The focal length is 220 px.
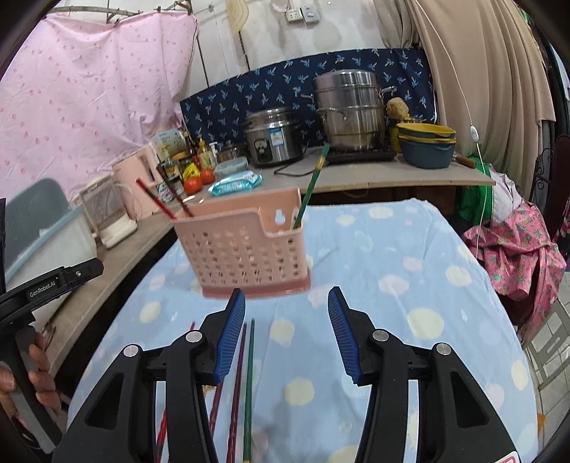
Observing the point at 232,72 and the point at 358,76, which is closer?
the point at 358,76

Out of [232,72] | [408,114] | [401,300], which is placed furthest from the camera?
[232,72]

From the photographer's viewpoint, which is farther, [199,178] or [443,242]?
[199,178]

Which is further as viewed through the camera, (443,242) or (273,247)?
(443,242)

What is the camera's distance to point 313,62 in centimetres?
85.1

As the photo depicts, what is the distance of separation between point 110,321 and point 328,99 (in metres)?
0.958

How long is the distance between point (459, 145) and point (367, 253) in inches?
38.60

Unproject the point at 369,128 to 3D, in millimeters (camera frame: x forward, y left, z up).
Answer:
(705, -310, 414)

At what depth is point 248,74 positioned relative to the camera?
3.063 ft

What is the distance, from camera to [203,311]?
328 mm

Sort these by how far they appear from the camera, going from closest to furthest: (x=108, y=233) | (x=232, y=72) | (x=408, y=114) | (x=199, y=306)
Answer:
(x=199, y=306)
(x=108, y=233)
(x=408, y=114)
(x=232, y=72)

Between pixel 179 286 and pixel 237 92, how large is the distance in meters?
1.101

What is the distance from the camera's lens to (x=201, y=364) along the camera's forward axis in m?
0.065

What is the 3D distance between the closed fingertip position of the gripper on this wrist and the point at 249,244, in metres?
0.173

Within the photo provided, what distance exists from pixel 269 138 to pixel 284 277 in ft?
2.378

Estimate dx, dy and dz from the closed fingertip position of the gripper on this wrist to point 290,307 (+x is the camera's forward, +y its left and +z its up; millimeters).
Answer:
(180, -5, -62)

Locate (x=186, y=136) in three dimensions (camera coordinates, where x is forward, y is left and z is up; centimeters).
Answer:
(103.9, 55.5, 56.8)

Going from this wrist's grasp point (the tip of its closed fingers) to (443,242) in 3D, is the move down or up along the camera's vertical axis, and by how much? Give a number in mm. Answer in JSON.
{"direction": "up", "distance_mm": 31}

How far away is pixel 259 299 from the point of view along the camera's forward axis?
1.095 ft

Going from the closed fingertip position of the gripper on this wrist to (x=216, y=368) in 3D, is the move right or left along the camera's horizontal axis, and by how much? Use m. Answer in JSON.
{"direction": "left", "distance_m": 0.026}

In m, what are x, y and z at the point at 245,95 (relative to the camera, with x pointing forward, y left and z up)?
(1.015, 0.222, 0.788)

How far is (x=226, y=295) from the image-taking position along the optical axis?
0.346 meters

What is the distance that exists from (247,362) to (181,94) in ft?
4.854

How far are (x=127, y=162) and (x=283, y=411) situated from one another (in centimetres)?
81.7

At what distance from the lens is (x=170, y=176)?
95.8cm

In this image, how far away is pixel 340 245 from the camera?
413mm

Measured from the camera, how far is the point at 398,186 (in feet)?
2.005
